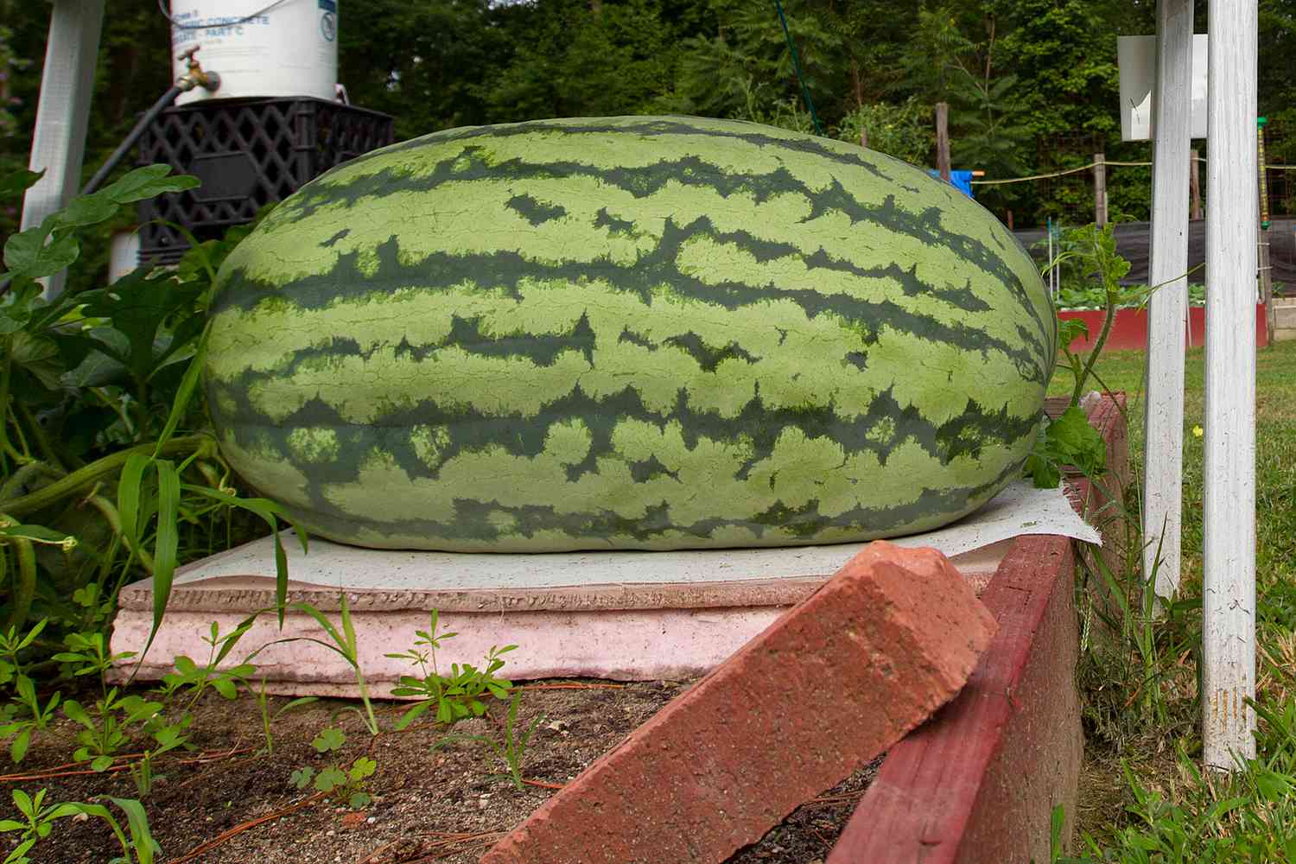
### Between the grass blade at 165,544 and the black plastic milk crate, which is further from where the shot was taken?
The black plastic milk crate

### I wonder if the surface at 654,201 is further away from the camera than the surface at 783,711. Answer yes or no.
Yes

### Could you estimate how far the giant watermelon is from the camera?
1.36 meters

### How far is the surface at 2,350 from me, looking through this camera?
1.38 meters

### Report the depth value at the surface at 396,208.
1.42 meters

